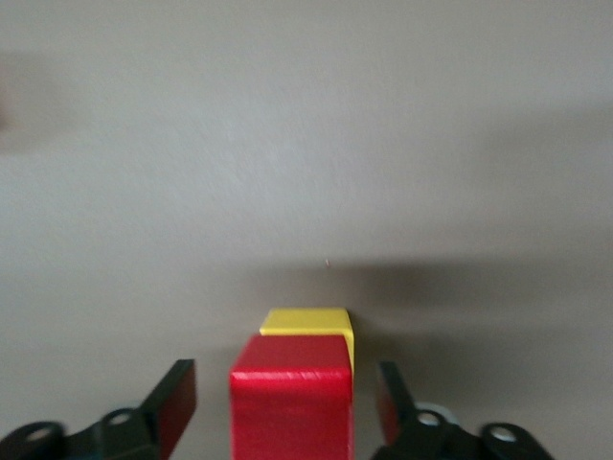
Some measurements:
The gripper's remaining advance to be level with the yellow block seen at <283, 321> is 5.4 centimeters.
Measured from the camera, the red block seen at <290, 380> is 15.0 centimeters away.
Centering the tool tip on the yellow block seen at <283, 321> calls for a sideways translation of 0.5 centimeters to the left.
In tool coordinates, the vertical delta from the gripper's pointing axis to the yellow block seen at <283, 321> is 0.7 centimeters up.
